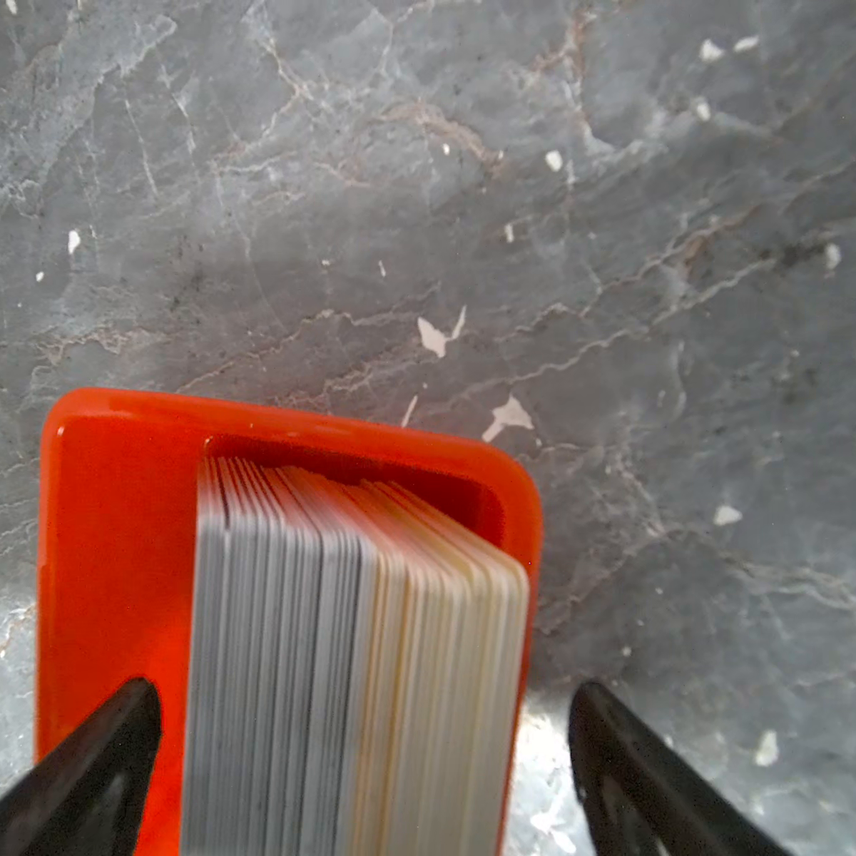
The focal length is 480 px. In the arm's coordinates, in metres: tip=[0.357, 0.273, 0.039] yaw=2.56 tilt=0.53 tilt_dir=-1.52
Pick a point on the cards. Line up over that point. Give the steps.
Cards: at (347, 630)
Where the gripper would land: (361, 703)
Error right in the image ≈ 0.005 m, after correcting for the viewing angle (in raw pixels, the point is left of the landing spot)
Error up in the image ≈ 0.023 m
Image right, in the arm's axes = (cos(yaw), sin(yaw)) = (cos(2.56), sin(2.56)) = (-0.836, 0.549)
Image up, in the arm's axes = (-sin(yaw), cos(yaw)) = (-0.549, -0.836)
Move = error right × image right + error up × image up = 0.005 × (-0.836, 0.549) + 0.023 × (-0.549, -0.836) = (-0.017, -0.016) m
Goal = tip + move = (0.357, 0.273) + (-0.017, -0.016) = (0.340, 0.257) m
Length of the move = √((-0.017)² + (-0.016)²) = 0.023 m
Lined up to begin with (within 0.02 m)? 0.023 ≥ 0.02, so no
